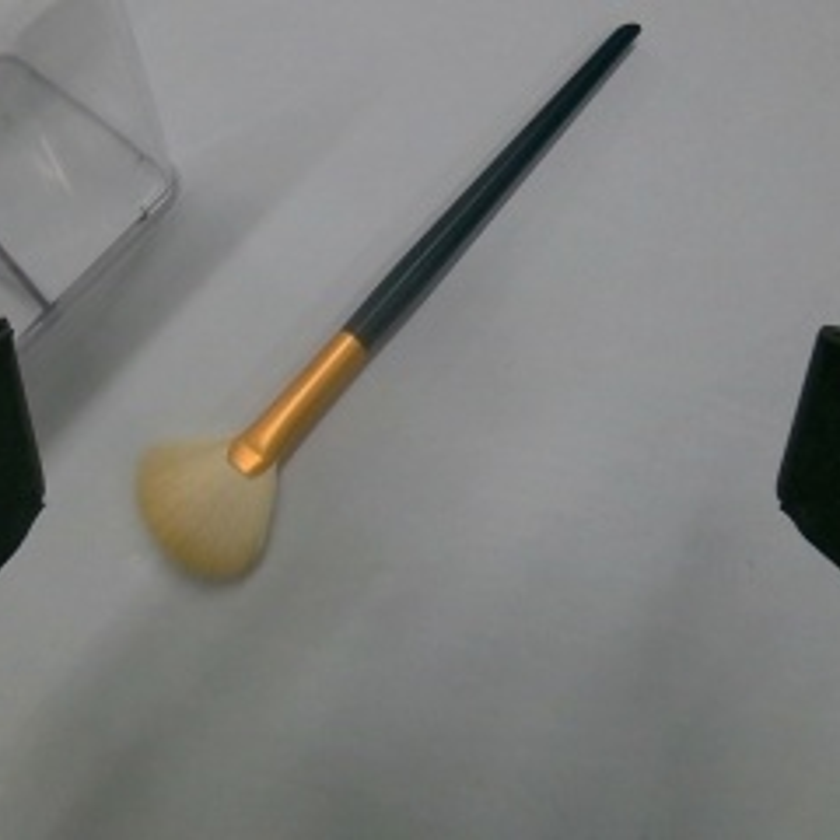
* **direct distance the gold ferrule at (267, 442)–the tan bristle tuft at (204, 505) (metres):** 0.017
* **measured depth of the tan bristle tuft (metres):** 0.146
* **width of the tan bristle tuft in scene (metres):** 0.025
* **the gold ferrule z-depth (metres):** 0.151
